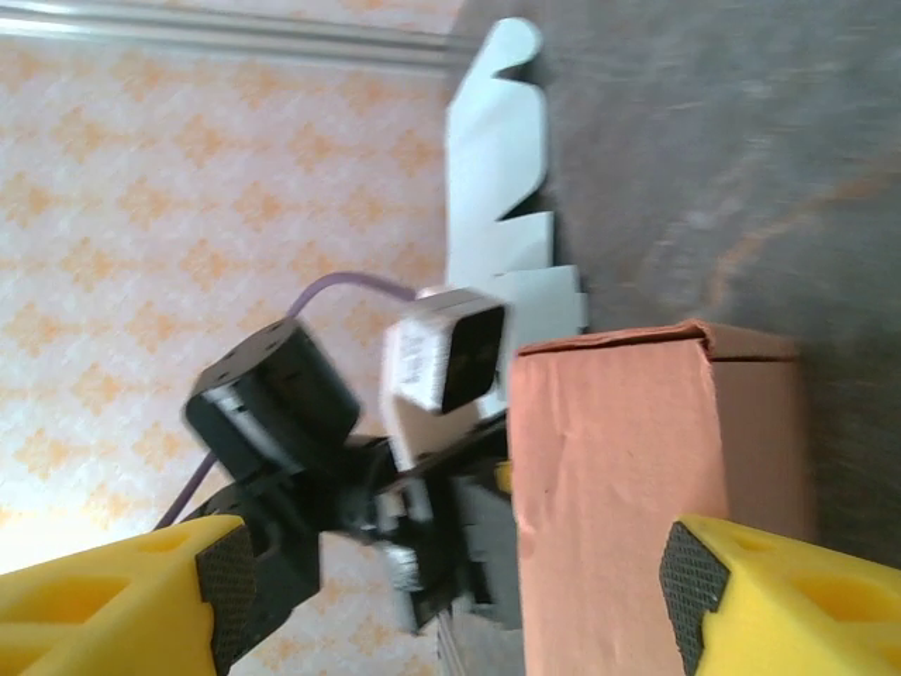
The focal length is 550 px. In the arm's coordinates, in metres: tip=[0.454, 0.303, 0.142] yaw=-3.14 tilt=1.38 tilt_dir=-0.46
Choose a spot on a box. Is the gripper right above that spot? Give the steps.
Box: pixel (642, 428)
Where the gripper would land: (658, 523)
Error right in the picture ≈ -0.005 m
Error up in the picture ≈ 0.017 m
Picture right, in the arm's axes = (cos(yaw), sin(yaw)) = (cos(-3.14), sin(-3.14)) = (-1.000, -0.002)
Picture up, in the arm's axes = (-sin(yaw), cos(yaw)) = (0.002, -1.000)
Move = error right × picture right + error up × picture up = -0.005 × (-1.000, -0.002) + 0.017 × (0.002, -1.000) = (0.005, -0.017) m
New position = tip + move = (0.454, 0.303) + (0.005, -0.017) = (0.459, 0.286) m
Length of the move = √(0.005² + (-0.017)²) = 0.018 m
Lined up (within 0.02 m)? 0.018 < 0.02, so yes
